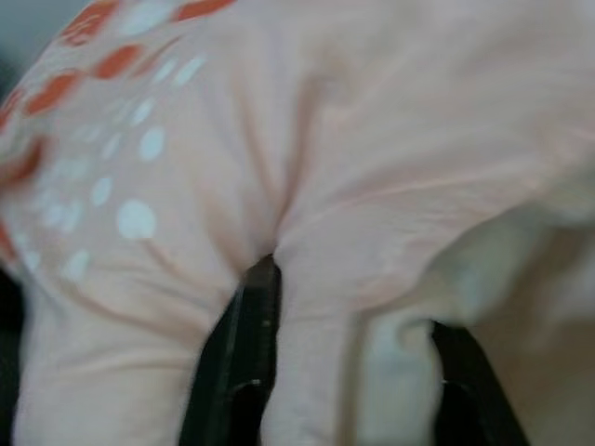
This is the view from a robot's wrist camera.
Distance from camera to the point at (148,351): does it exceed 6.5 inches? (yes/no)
No.
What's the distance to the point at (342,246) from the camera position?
It's about 2.9 inches away.
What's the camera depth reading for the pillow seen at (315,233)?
3.2 inches.
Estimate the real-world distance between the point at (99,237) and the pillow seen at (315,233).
The distance is about 3.0 inches.
